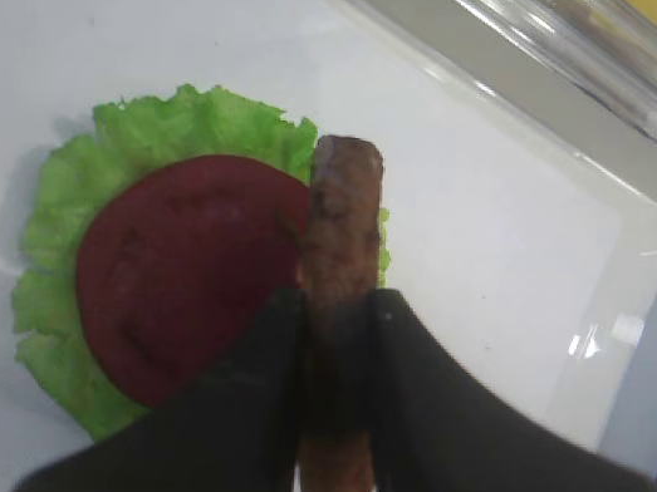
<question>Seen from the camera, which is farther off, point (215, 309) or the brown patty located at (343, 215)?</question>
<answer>That would be point (215, 309).</answer>
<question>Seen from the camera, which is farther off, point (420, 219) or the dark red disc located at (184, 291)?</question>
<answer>That would be point (420, 219).</answer>
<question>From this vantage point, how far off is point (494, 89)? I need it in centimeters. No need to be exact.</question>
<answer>Its depth is about 26 centimeters.</answer>
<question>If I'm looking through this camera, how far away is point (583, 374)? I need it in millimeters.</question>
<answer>That's 270 millimeters.</answer>
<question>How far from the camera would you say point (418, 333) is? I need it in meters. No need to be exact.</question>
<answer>That's 0.10 meters.</answer>
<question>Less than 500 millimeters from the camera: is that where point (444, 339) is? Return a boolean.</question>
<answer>True</answer>
